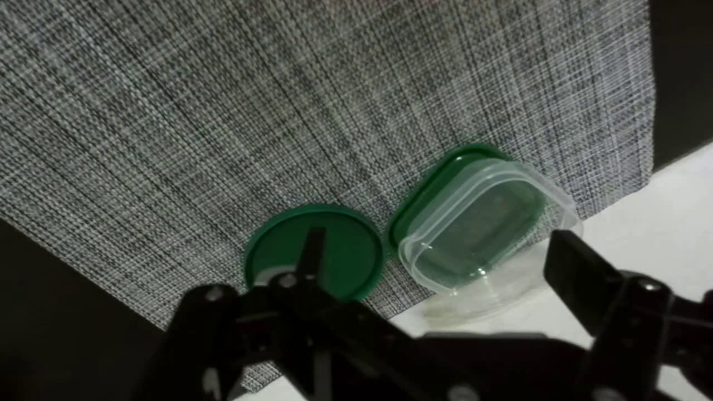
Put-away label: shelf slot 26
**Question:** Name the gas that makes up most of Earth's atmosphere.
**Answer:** Nitrogen makes up most of Earth's atmosphere.

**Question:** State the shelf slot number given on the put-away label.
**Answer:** The label gives shelf slot 26.

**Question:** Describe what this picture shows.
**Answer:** A dark robot gripper is over a woven gray mat holding green lids and clear plastic containers, with dark and white surfaces around the mat.

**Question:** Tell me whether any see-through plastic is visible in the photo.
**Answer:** Yes, there is see-through plastic in view.

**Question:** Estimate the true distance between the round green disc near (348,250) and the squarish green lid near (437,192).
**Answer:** 7 cm

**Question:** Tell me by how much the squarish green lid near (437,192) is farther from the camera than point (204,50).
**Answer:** 6 cm

